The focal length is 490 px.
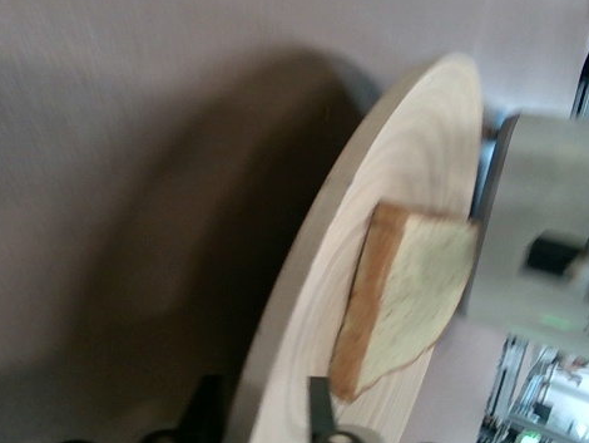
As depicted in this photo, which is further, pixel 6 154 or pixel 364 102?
pixel 364 102

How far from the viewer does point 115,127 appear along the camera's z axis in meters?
0.15

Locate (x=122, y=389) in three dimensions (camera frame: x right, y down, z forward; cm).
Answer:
(-6.2, 6.0, 17.1)

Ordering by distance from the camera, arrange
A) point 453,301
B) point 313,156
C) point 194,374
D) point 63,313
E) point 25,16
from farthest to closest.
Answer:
point 453,301 → point 313,156 → point 194,374 → point 63,313 → point 25,16

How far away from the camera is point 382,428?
335 mm

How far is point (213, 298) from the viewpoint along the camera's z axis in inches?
7.92

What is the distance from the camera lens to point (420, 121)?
9.28 inches

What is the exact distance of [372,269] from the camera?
231mm

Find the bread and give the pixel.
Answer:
(405, 299)

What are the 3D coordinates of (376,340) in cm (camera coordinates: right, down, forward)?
(4.2, 6.1, 24.7)

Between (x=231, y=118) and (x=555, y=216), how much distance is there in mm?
392

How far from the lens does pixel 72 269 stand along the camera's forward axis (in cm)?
14.4

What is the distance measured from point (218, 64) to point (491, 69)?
15.14 inches

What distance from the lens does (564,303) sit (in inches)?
18.32

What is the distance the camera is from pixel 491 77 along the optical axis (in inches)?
19.01

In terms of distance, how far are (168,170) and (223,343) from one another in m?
0.09

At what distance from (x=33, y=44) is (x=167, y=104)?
1.79 inches

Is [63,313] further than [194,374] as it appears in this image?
No
